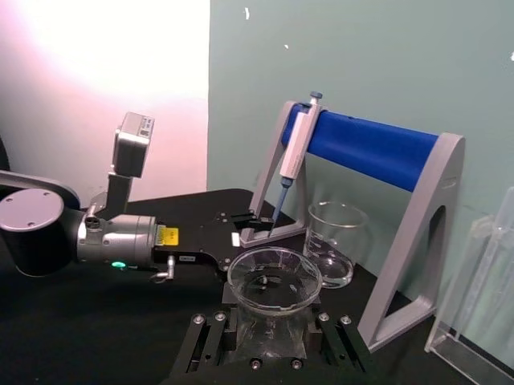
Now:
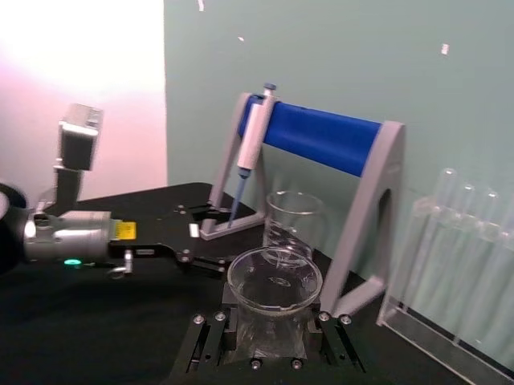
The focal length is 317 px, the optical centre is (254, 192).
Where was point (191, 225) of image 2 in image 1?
[233, 234]
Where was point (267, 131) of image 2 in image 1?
[311, 140]
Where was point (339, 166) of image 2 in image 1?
[388, 179]
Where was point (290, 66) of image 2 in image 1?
[336, 74]
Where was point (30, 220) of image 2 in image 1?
[82, 222]
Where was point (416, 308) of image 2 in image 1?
[469, 336]
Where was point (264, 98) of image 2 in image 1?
[310, 106]
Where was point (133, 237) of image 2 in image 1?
[176, 243]
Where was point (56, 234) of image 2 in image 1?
[105, 237]
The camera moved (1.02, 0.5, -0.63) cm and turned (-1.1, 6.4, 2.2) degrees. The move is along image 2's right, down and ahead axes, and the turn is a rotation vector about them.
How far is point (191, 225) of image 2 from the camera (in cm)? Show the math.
Match in image 1: (233, 234)
Lens distortion: small
With the camera's turn undone = (233, 234) rotated by (1.1, -6.4, -2.2) degrees = (199, 230)
Parallax in x = 199 - 191 = 8 px, too small to triangulate
Depth ≈ 38.2 cm
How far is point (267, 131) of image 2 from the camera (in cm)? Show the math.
Match in image 1: (311, 140)
Lens distortion: small
With the camera's turn undone = (311, 140) rotated by (1.1, -6.4, -2.2) degrees = (273, 133)
Parallax in x = 273 - 267 = 6 px, too small to triangulate
Depth ≈ 50.5 cm
